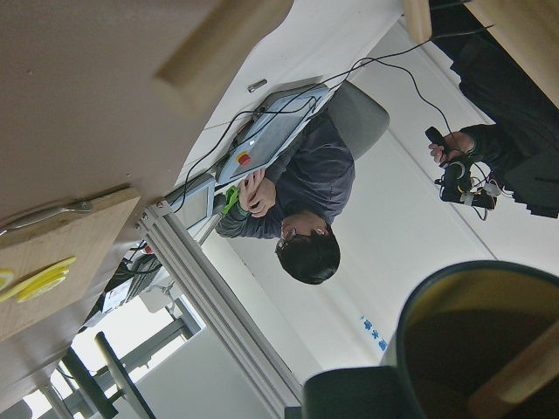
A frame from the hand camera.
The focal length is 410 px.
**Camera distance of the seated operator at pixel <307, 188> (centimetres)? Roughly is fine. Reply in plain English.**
The camera depth at the seated operator at pixel <307, 188> is 141 centimetres.

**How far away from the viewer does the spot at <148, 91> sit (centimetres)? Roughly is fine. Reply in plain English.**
The camera is separated from the spot at <148, 91> by 34 centimetres.

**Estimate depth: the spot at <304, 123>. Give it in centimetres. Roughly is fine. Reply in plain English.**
Looking through the camera, the spot at <304, 123> is about 108 centimetres away.

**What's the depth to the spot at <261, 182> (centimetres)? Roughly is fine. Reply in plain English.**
In this image, the depth of the spot at <261, 182> is roughly 132 centimetres.

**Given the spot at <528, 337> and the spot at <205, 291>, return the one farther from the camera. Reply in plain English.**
For the spot at <528, 337> versus the spot at <205, 291>, the deeper object is the spot at <205, 291>.

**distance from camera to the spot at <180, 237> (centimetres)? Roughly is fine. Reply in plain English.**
Looking through the camera, the spot at <180, 237> is about 56 centimetres away.

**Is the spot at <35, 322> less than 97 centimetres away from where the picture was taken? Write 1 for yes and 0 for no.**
1

